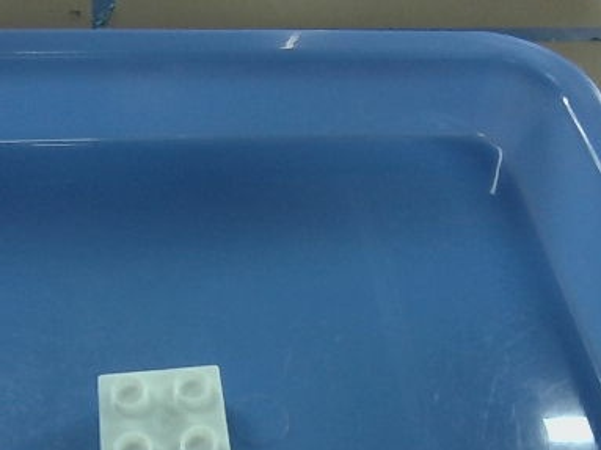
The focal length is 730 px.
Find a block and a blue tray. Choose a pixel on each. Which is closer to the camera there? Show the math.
Block: pixel (165, 441), depth: about 18.0 cm
Blue tray: pixel (410, 232), depth: about 25.1 cm
Comparison: 18.0 < 25.1
Answer: block
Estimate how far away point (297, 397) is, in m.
0.213
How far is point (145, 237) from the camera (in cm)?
24.1
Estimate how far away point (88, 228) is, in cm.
24.1
